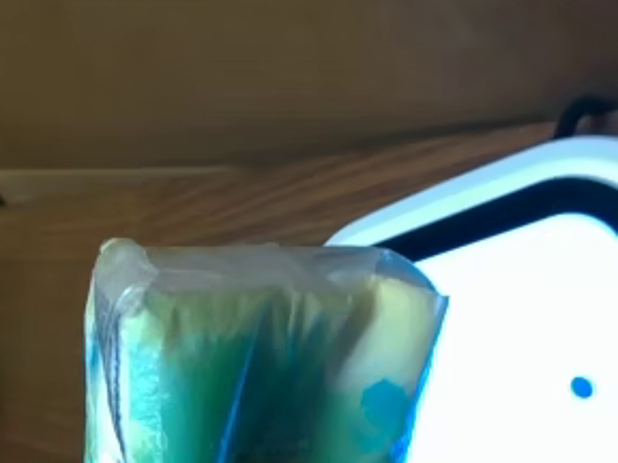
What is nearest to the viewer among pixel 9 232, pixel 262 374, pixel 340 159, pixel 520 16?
pixel 262 374

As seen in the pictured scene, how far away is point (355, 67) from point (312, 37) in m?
0.020

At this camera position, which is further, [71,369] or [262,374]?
[71,369]

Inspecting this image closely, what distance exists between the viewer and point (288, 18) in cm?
23.0

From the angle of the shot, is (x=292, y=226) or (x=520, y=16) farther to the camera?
(x=292, y=226)

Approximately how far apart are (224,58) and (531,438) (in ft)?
0.616

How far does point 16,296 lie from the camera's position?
473 millimetres

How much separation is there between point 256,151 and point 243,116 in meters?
0.040

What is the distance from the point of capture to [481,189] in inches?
5.35

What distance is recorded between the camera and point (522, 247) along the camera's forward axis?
5.27 inches

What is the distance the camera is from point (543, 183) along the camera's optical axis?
0.131m

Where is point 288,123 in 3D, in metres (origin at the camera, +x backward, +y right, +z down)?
(-0.312, -0.010, -0.047)

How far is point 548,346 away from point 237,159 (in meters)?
0.271

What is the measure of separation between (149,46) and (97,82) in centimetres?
6.9

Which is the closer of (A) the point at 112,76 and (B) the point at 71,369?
(A) the point at 112,76

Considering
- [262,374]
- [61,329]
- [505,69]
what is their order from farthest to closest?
1. [61,329]
2. [505,69]
3. [262,374]

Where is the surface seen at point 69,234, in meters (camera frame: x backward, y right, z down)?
(-0.444, -0.158, 0.002)

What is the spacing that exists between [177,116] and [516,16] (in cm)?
18.6

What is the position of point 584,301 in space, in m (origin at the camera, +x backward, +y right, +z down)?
(-0.129, 0.047, 0.012)

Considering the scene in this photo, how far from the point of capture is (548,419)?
0.429 feet

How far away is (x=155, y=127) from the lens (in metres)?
0.372

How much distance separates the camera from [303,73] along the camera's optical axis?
265mm

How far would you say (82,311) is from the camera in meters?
0.402
